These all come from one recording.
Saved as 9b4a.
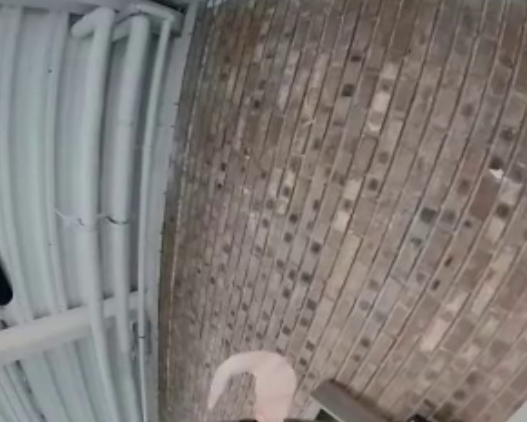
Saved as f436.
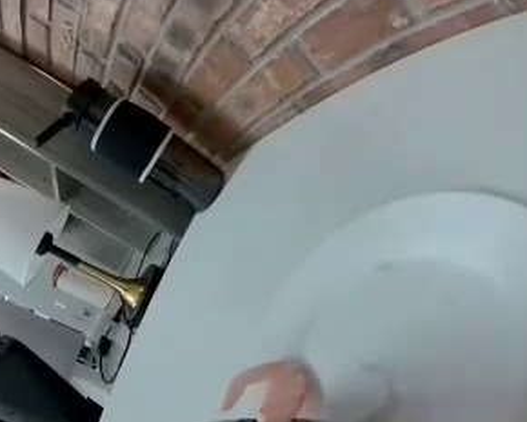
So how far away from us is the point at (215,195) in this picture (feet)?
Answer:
1.4 ft
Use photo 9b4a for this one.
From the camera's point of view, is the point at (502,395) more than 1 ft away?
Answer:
Yes
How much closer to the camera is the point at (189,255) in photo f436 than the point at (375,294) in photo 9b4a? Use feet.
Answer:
1.4 ft
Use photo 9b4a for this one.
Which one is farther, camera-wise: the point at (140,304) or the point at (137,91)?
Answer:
The point at (140,304)
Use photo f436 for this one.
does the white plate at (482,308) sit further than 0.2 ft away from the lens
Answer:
Yes
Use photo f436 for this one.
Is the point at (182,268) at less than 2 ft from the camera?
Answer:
Yes
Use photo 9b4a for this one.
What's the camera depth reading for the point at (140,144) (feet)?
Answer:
4.5 ft
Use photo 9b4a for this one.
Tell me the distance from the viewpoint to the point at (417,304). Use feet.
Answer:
2.3 ft
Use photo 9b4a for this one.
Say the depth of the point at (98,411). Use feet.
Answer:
6.0 ft
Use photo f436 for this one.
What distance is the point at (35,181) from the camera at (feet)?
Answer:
1.9 ft
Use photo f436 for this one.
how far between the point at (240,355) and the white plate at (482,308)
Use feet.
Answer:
0.5 ft
